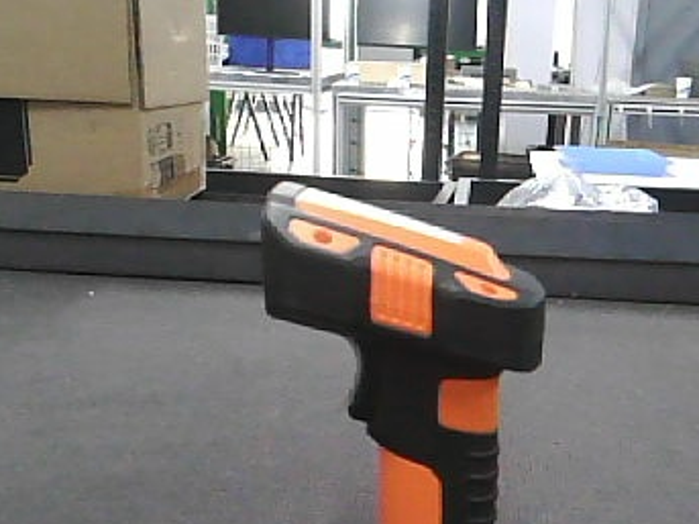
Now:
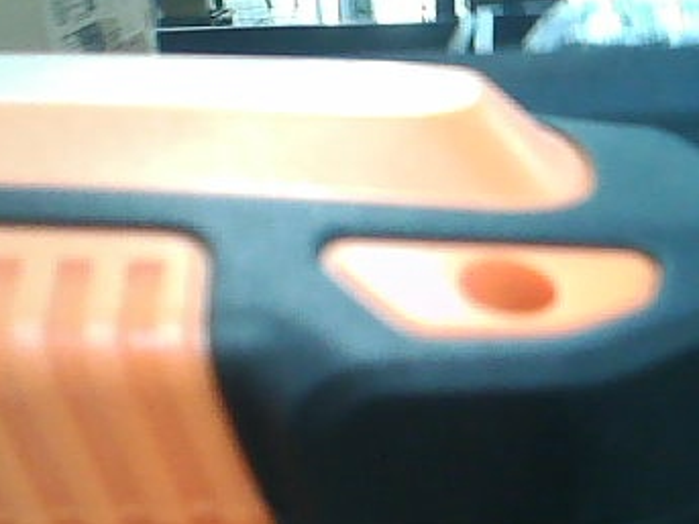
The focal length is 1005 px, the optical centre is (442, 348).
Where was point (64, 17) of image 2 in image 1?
[153, 150]
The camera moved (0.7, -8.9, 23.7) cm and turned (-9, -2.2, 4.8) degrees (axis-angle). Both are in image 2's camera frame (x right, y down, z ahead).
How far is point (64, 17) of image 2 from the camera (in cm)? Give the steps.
Match in image 1: (153, 150)
Lens distortion: small
Corrected for the turn = (153, 150) rotated by (9, 2.2, -4.8) degrees = (160, 7)
Parallax in x = 160 - 64 = 96 px
Pixels from centre = 160 - 442 = -282 px
Depth = (focal length · move right - pixels from centre · move ahead) / parallax = (1005 · 0.7 - (-282) · 23.7) / 96 = (703.5 - (-6683.4)) / 96 = 7386.9 / 96 = 76.9 cm
